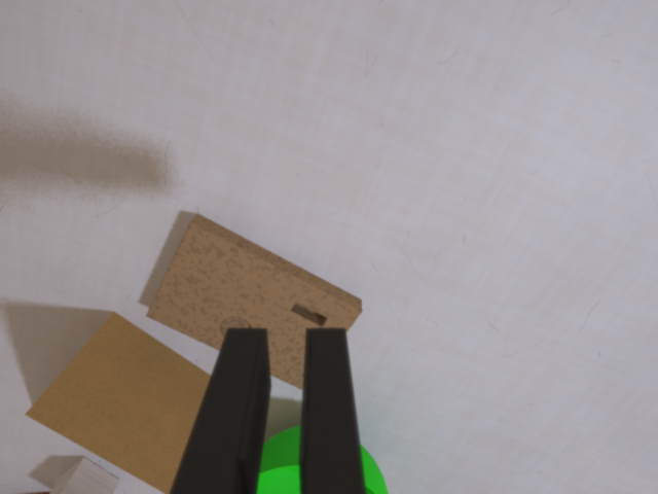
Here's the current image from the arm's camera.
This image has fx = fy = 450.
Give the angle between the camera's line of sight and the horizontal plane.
64 deg
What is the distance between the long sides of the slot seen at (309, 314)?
0.7 cm
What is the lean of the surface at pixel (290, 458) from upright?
2 deg
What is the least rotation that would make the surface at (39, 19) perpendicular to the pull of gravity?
0 deg
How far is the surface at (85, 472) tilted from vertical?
0 deg
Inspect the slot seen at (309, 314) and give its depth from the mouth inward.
0.9 cm
